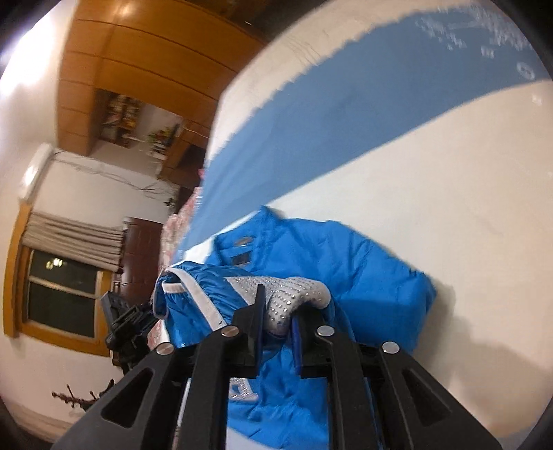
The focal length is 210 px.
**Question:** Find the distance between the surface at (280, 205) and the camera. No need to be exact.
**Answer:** 31 centimeters

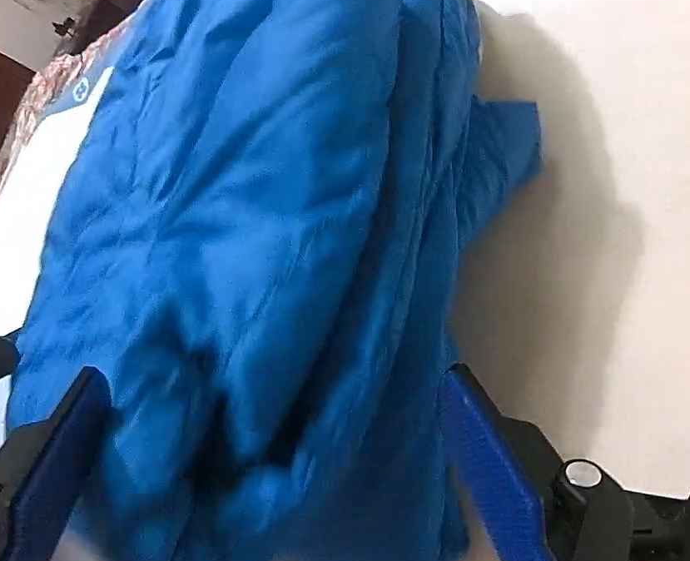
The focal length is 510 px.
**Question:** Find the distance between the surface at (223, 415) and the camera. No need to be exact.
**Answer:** 12 centimeters

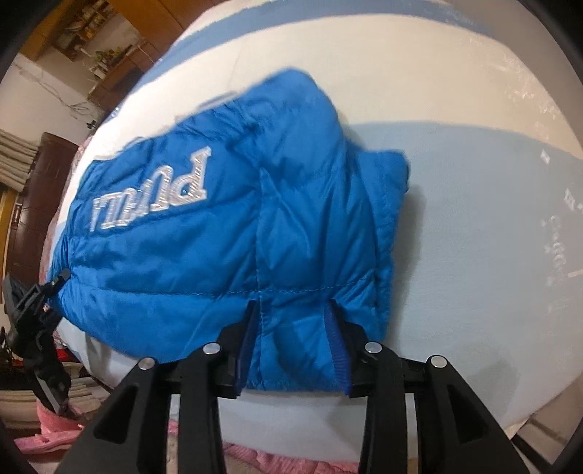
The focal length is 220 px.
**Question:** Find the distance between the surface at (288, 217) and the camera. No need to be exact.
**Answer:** 14 centimeters

